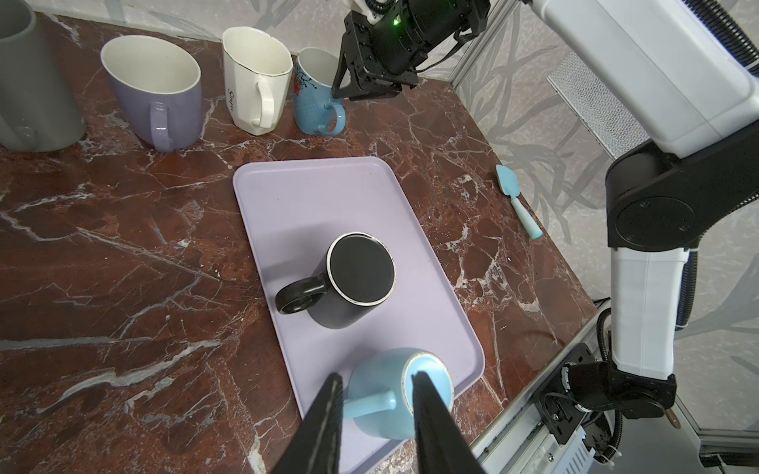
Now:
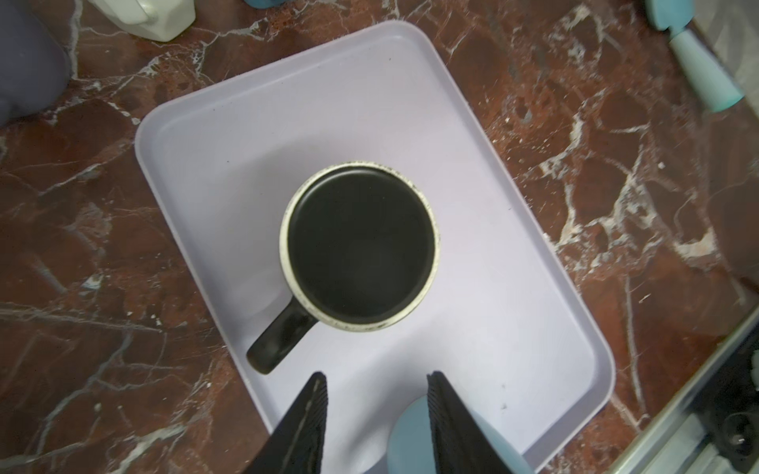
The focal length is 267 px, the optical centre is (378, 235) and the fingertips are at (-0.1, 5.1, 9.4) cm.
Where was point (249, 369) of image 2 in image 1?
[275, 311]
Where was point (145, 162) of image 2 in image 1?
[236, 188]
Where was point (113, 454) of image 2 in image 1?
[169, 350]
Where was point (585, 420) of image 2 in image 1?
[468, 386]
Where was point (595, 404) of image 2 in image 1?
[473, 379]
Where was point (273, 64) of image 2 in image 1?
[310, 160]
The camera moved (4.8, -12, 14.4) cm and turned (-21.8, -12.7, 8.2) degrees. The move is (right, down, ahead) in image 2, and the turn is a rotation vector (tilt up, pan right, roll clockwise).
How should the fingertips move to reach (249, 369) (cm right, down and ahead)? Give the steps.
In image 1: (275, 311)
Lens distortion: small
With the camera's turn undone = (275, 311) rotated by (21.8, 12.7, -8.2) degrees = (345, 215)
Parallax in y = 215 - 369 = -154 px
Pixels from centre = 215 - 235 = -20 px
Depth = (focal length * move down - pixels from centre * move ahead) / parallax = (267 * (-12) - (-20) * 14.4) / (-154) = (-3204 - (-288)) / (-154) = -2916 / (-154) = 18.9 cm
Right of the camera: about -9.1 cm
Down from the camera: about 8.8 cm
Offset = (right, down, depth) - fingertips = (-9.1, 8.8, 18.9) - (-0.1, 5.1, 9.4) = (-9.0, 3.7, 9.5) cm
Is that point where the fingertips would close? no
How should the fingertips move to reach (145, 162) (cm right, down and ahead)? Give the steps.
In image 1: (236, 188)
Lens distortion: small
With the camera's turn undone = (236, 188) rotated by (21.8, 12.7, -8.2) degrees = (279, 99)
Parallax in x = 279 - 145 = 134 px
Pixels from centre = 279 - 378 = -99 px
Depth = (focal length * move right - pixels from centre * move ahead) / parallax = (267 * 4.8 - (-99) * 14.4) / 134 = (1281.6 - (-1425.6)) / 134 = 2707.2 / 134 = 20.2 cm
Right of the camera: about -17.7 cm
Down from the camera: about -5.2 cm
Offset = (right, down, depth) - fingertips = (-17.7, -5.2, 20.2) - (-0.1, 5.1, 9.4) = (-17.6, -10.3, 10.8) cm
Is that point where the fingertips would close? no
